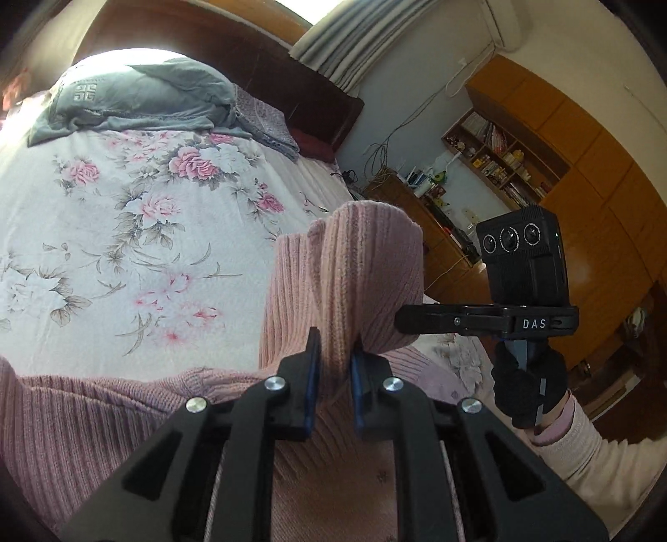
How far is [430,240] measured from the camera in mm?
2015

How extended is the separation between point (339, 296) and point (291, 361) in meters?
0.033

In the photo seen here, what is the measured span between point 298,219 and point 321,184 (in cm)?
49.9

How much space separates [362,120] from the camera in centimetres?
171.8

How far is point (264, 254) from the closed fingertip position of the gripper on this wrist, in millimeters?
431

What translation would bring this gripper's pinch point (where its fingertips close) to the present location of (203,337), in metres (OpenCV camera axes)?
(-0.178, 0.051, 0.176)

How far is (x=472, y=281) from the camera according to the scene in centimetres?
174.5

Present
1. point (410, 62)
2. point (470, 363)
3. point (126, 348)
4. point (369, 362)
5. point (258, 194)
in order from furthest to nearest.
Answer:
point (410, 62) > point (258, 194) > point (470, 363) > point (126, 348) > point (369, 362)

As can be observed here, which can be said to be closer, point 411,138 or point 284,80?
point 284,80

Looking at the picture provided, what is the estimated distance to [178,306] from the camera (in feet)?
1.061

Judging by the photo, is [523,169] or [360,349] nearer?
[360,349]

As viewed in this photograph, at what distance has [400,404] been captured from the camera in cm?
6.8

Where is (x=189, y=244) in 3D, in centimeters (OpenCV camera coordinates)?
(-27.4, -5.5, 42.4)

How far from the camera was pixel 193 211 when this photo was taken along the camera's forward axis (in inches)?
19.24

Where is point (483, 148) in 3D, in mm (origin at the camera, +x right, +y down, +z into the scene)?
(1474, -1251, 2022)

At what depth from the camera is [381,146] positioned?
6.710ft

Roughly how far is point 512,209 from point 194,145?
2492 mm

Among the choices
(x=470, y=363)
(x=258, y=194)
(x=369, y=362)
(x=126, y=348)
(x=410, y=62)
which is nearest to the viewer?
(x=369, y=362)

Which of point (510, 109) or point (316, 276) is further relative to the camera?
point (510, 109)

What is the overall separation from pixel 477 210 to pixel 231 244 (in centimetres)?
247.9

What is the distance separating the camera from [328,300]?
107 mm

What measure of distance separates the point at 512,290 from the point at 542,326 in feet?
0.262

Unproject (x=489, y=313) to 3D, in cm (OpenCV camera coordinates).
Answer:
(9.4, 2.4, 13.5)

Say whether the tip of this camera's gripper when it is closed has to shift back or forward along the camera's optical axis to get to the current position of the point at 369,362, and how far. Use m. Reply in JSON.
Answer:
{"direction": "back", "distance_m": 0.037}

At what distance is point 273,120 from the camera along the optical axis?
1128mm

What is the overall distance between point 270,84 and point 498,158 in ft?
6.976

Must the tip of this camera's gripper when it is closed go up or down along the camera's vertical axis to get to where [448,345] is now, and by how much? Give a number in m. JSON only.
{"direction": "down", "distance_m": 0.109}
